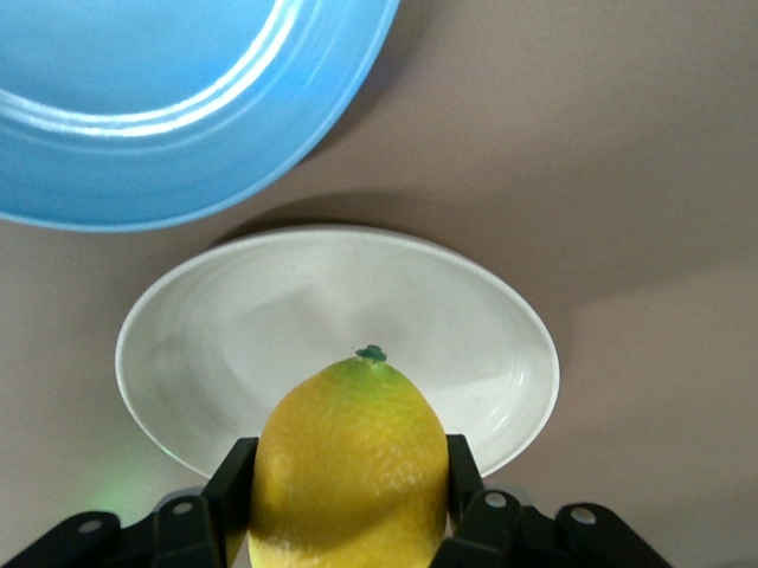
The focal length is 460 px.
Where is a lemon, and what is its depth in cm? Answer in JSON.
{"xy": [351, 472], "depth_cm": 11.6}
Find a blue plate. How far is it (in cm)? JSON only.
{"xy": [151, 113], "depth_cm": 14.1}
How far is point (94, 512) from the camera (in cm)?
10.7
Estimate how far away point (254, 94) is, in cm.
13.3
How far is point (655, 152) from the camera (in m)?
0.16
